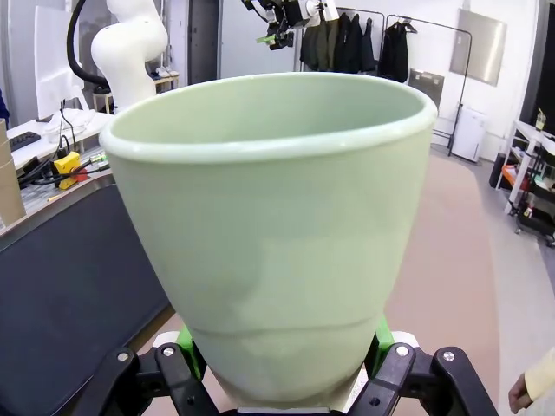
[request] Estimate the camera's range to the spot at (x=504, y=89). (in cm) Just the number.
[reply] 267.0
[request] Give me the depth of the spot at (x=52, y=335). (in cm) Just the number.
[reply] 20.8
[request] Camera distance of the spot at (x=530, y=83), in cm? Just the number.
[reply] 248.5
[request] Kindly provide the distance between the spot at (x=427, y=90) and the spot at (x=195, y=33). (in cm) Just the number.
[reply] 357.3
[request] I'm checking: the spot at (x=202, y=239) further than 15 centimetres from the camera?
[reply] Nope.
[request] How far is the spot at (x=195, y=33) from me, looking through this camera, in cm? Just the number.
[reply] 429.5
